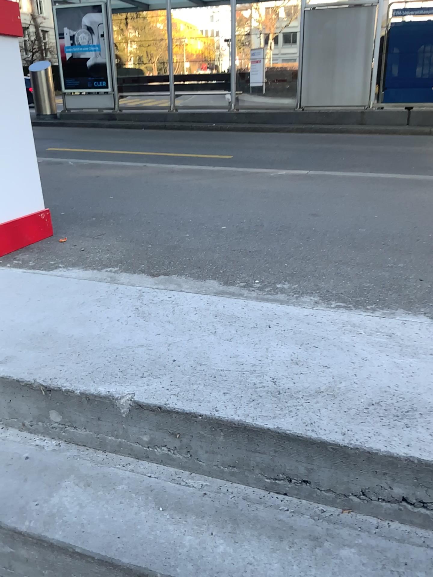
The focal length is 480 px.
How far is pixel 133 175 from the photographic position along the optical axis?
4.22 meters

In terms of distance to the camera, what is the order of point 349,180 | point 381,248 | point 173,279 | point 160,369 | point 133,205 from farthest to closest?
point 349,180 → point 133,205 → point 381,248 → point 173,279 → point 160,369

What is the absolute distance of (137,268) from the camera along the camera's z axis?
2.04 metres

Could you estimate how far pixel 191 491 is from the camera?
3.65ft

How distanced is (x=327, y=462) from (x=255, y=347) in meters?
0.42

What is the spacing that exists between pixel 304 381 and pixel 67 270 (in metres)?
1.21

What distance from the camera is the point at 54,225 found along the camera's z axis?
8.91ft

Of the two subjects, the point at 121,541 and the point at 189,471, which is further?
the point at 189,471

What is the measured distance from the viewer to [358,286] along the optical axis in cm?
184

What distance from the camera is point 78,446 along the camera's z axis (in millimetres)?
1266

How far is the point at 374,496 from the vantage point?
1.03 metres

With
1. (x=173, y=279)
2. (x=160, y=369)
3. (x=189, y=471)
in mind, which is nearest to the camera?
(x=189, y=471)

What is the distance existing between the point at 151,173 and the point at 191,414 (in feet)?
11.4

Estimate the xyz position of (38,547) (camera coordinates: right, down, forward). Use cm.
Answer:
(-39, 58, 105)

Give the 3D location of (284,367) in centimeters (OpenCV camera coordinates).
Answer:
(18, 23, 129)

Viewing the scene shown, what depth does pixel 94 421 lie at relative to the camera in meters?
1.25

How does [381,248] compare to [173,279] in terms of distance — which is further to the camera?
[381,248]

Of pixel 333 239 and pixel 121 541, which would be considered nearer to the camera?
pixel 121 541

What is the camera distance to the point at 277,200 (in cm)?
326

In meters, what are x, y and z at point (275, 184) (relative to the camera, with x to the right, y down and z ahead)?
(0.47, -0.77, 3.79)

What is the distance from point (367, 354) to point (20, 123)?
6.32ft

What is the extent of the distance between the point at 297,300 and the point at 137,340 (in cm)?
61

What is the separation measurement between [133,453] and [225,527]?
0.32 metres
